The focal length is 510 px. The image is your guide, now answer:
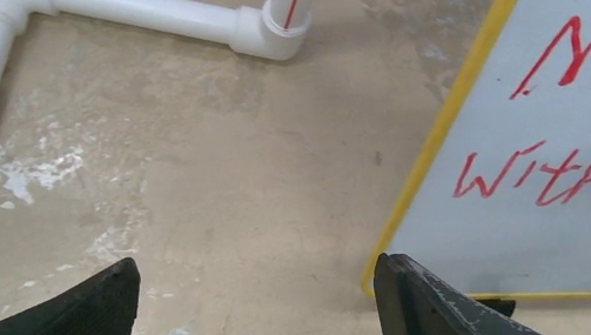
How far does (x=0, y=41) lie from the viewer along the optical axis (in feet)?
1.072

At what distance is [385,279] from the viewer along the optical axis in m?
0.140

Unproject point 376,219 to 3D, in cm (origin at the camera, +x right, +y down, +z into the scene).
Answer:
(5.9, 3.8, 36.6)

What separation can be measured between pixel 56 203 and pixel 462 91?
0.850ft

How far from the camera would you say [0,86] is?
339mm

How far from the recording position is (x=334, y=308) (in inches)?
13.48

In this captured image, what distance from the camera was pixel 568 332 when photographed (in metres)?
0.371

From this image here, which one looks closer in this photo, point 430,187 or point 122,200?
point 430,187

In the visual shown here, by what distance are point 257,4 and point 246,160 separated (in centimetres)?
12.9

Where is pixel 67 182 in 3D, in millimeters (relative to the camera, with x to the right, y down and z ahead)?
(-150, 10, 331)

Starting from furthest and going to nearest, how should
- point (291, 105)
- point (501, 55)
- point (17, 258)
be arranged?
point (291, 105) → point (17, 258) → point (501, 55)

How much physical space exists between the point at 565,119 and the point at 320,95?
0.194 metres

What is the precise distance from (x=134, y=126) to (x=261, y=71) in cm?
10.1

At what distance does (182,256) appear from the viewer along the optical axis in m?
0.332

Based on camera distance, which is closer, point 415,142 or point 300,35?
point 300,35

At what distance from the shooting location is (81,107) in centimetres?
34.6

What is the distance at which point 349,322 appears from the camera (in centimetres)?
34.2

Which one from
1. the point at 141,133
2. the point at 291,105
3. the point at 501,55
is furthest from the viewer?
the point at 291,105

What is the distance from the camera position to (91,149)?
0.340 metres

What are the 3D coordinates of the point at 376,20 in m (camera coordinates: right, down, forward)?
(0.066, -0.120, 0.414)

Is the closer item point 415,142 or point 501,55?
point 501,55

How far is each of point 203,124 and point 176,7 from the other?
3.25 inches

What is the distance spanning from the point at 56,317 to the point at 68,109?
0.284m
